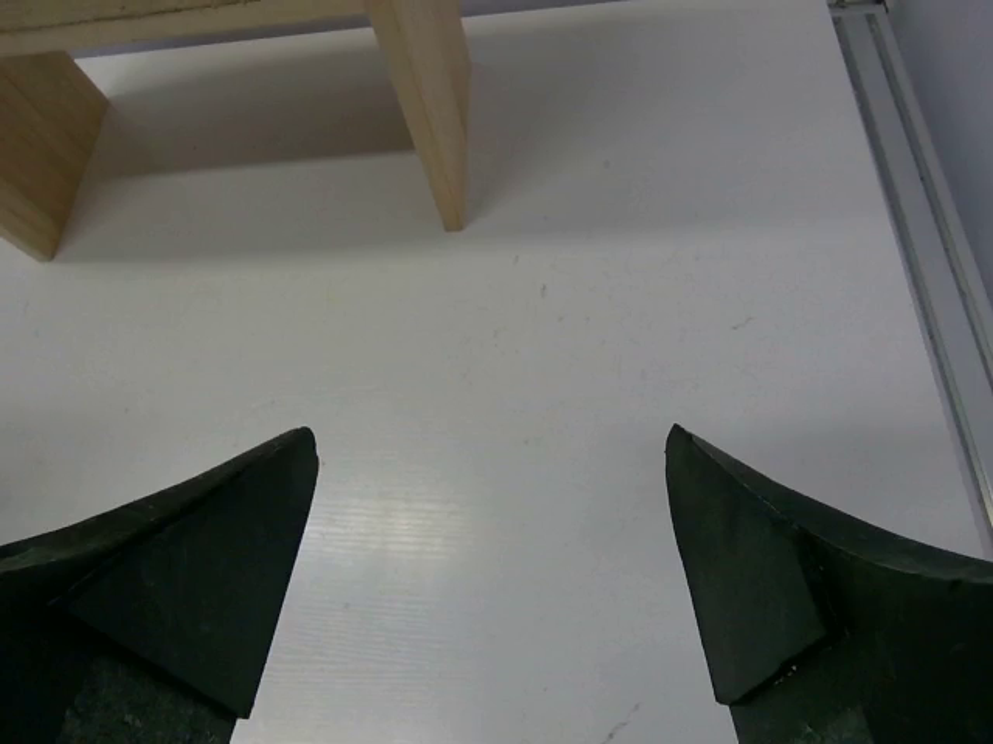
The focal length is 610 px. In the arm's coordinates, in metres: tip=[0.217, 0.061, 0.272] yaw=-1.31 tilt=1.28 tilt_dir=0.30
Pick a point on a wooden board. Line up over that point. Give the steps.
Wooden board: at (56, 34)
Spot straight below the gripper: (560, 558)
Gap right in the image ≈ -0.277 m
Gap up in the image ≈ 0.278 m
Image right, in the arm's axes = (cos(yaw), sin(yaw)) = (cos(-1.31), sin(-1.31)) = (0.258, -0.966)
Image up, in the arm's axes = (-sin(yaw), cos(yaw)) = (0.966, 0.258)
Move = gap right × image right + gap up × image up = -0.277 × (0.258, -0.966) + 0.278 × (0.966, 0.258) = (0.197, 0.339) m
Target = tip + move = (0.217, 0.061) + (0.197, 0.339) = (0.414, 0.400) m
Distance to move = √(0.197² + 0.339²) = 0.392 m
Lined up already (within 0.02 m)? 0.392 ≥ 0.02, so no
